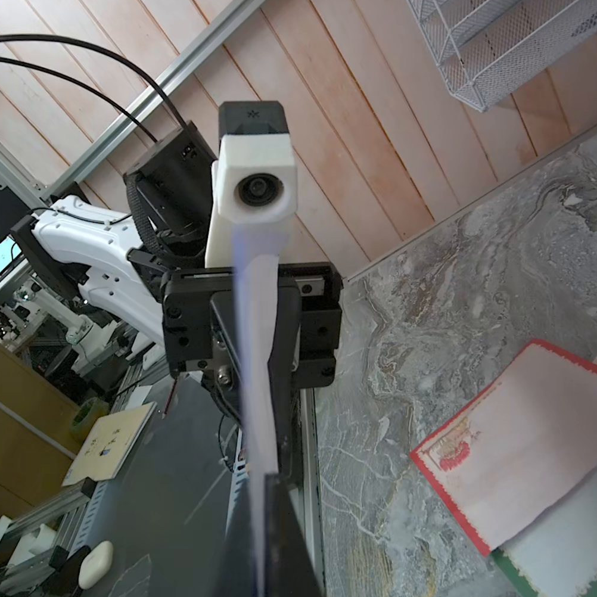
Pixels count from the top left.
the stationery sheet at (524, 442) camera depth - 351 mm
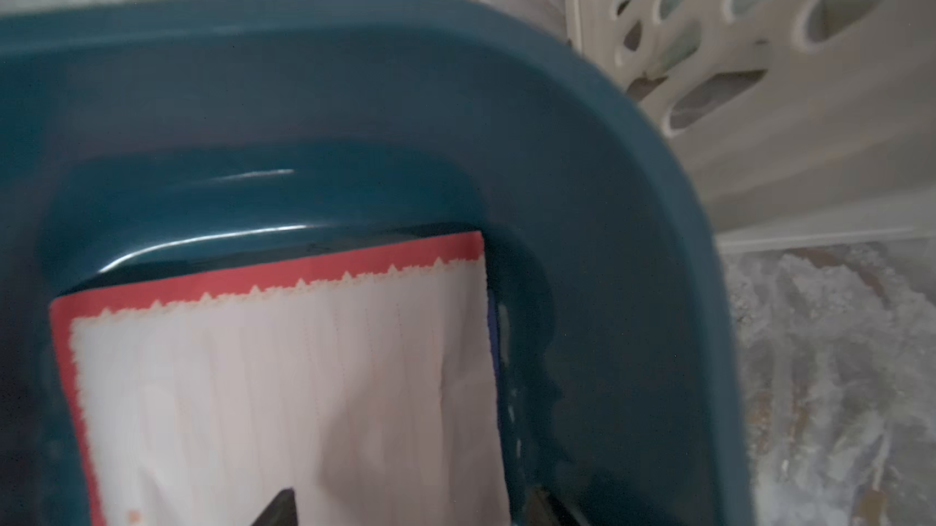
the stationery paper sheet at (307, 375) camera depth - 102 mm
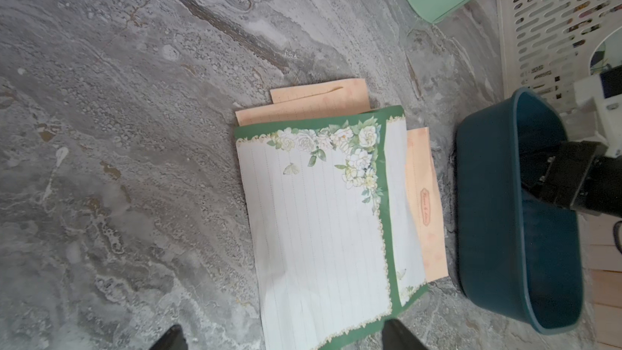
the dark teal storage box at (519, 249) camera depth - 239 mm
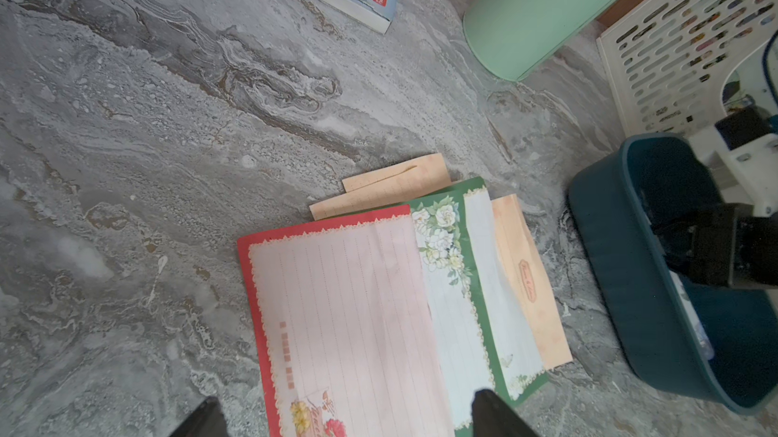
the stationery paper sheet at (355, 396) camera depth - 214 mm
